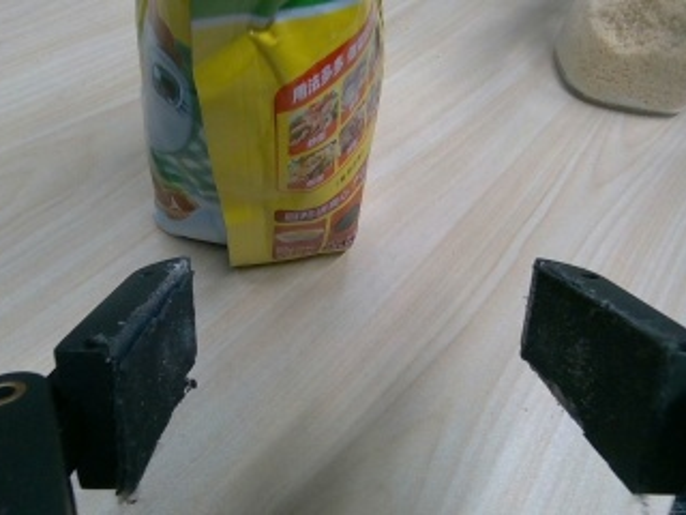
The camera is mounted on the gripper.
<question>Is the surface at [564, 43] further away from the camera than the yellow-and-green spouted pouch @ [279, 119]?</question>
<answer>Yes.</answer>
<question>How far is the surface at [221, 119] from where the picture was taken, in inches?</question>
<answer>4 inches.</answer>
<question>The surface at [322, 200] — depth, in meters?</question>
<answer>0.14 meters.</answer>
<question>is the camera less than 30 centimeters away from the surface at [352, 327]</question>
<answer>Yes.</answer>
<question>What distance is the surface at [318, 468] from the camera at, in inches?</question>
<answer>5 inches.</answer>
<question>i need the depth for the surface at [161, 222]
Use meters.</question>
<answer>0.17 meters.</answer>
